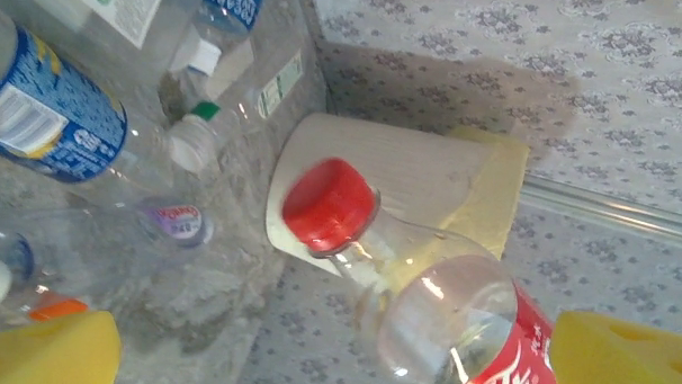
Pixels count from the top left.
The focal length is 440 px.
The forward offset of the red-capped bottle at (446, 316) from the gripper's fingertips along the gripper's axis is 46 millimeters.
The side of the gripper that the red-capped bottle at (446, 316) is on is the right.
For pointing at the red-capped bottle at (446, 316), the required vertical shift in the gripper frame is down.
